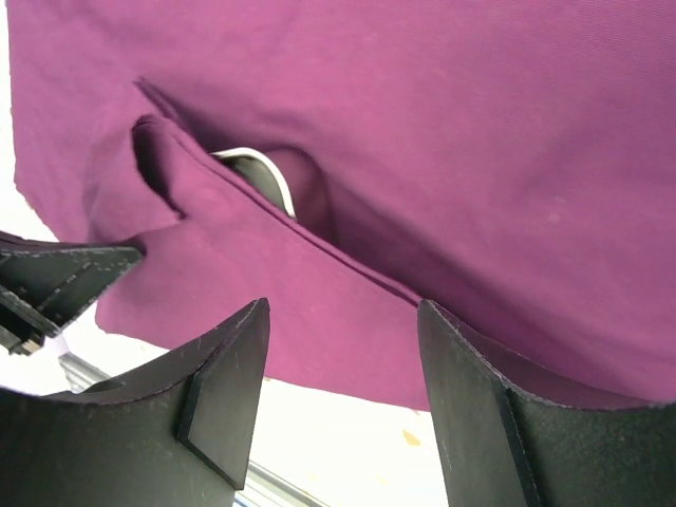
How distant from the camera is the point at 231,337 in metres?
0.105

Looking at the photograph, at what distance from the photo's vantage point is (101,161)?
325mm

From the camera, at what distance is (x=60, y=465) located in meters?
0.047

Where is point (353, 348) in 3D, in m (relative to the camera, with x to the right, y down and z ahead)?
(0.004, 0.052, 0.246)

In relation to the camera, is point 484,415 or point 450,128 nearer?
point 484,415

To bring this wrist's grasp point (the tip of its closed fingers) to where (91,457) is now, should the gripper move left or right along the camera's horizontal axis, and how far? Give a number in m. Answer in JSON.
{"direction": "left", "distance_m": 0.031}

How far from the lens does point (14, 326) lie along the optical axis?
0.286 m

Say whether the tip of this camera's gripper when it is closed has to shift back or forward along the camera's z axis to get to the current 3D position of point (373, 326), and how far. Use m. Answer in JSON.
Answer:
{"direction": "forward", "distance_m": 0.083}

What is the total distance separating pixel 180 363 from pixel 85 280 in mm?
279

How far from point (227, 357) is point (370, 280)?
130 millimetres

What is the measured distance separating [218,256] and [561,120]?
216 mm

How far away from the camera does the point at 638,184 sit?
176 millimetres

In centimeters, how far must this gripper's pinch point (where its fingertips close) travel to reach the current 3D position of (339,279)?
7.9

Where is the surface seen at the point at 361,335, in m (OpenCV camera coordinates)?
(0.009, 0.043, 0.238)

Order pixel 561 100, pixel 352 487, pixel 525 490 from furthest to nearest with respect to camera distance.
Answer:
pixel 352 487 → pixel 561 100 → pixel 525 490

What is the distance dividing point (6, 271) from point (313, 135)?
0.229 m

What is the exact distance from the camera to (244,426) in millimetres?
114

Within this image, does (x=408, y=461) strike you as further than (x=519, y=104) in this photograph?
Yes

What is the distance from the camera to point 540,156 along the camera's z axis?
193 millimetres

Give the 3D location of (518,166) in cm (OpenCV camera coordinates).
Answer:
(8.3, -4.6, 20.1)

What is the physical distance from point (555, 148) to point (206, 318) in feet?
0.856

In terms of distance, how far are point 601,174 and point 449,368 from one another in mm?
134

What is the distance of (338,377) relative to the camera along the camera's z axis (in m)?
0.262

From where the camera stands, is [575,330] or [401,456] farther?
[401,456]

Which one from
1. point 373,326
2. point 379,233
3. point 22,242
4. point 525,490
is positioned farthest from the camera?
point 22,242

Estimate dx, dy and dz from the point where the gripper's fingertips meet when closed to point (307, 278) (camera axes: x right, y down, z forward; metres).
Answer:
(-0.021, -0.007, 0.091)

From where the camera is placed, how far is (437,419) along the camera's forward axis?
11.7cm
